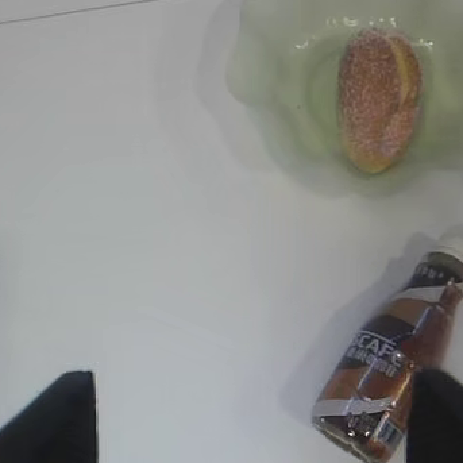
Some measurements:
width of the sugar-dusted bun at (381, 72) in scene (cm):
5.7
the sugar-dusted bun at (381, 72) measured length (cm):
10.5
the sugar-dusted bun at (381, 72) range from camera (cm):
48.0
